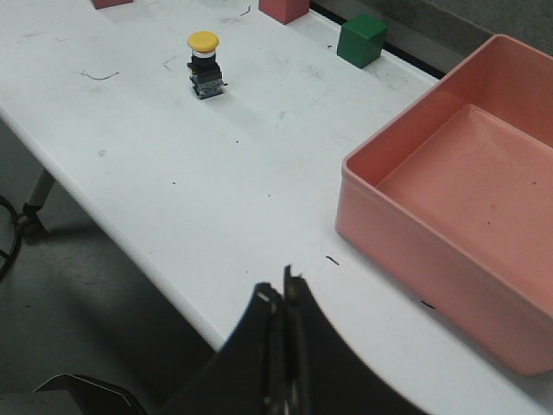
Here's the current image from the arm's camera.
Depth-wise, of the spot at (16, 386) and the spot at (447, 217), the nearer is the spot at (447, 217).
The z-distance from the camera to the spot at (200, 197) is 47cm.
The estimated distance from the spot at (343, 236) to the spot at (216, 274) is 14cm.
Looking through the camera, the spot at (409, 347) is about 39cm away.
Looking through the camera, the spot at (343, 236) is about 45cm away.
